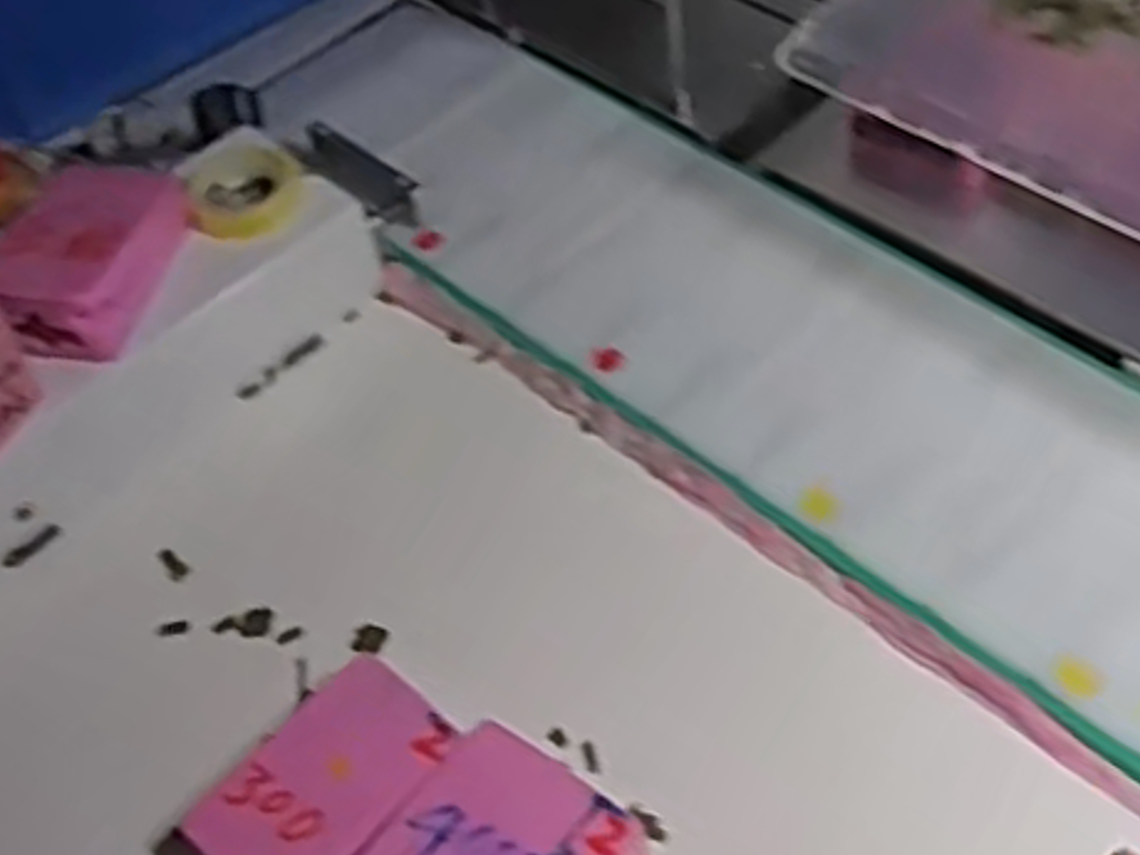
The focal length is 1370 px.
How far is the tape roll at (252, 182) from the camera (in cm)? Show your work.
Edges: (184, 182), (307, 182)
Actual size ≈ 4.4 cm
Size in the image = 307 - 184 = 123 px
Depth = focal length * actual size / size in the image = 1370 * 4.4 / 123 = 49.0 cm
